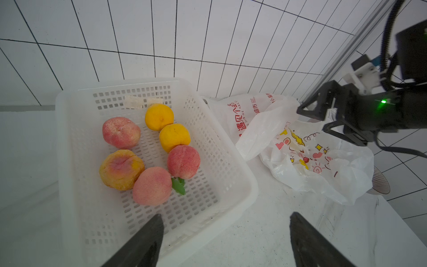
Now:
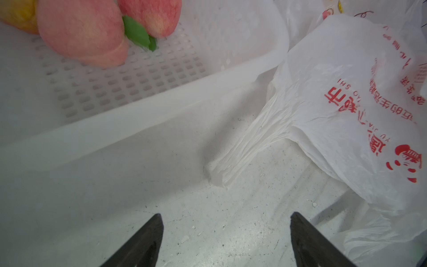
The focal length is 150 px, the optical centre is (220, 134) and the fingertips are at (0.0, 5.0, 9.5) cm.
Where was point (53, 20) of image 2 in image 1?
[143, 192]
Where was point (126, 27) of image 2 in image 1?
[173, 184]
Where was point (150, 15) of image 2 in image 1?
[184, 173]
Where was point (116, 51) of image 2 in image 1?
[166, 197]
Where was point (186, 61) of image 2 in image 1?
[201, 188]
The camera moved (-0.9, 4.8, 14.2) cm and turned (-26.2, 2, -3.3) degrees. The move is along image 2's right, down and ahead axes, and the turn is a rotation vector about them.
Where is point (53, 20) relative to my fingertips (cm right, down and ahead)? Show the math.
Match in image 1: (143, 192)
Lens distortion: small, but non-square pixels can throw off triangulation
Estimated depth: about 11.9 cm
Right of the camera: about -13.2 cm
Down from the camera: about -8.4 cm
Offset = (right, down, depth) - fingertips = (-13.2, -8.4, 11.9) - (0.0, 5.0, 9.5) = (-13.2, -13.4, 2.4) cm
Is that point where the fingertips would close? no
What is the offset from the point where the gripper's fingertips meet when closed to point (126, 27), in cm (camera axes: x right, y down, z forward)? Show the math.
Match in image 1: (173, 184)
Lens distortion: small, but non-square pixels can throw off triangulation
Estimated depth: about 14.6 cm
Right of the camera: about -9.2 cm
Down from the camera: about -9.7 cm
Offset = (right, down, depth) - fingertips = (-9.2, -9.7, 14.6) - (0.0, 5.0, 9.5) = (-9.2, -14.7, 5.1) cm
Is that point where the fingertips would close? no
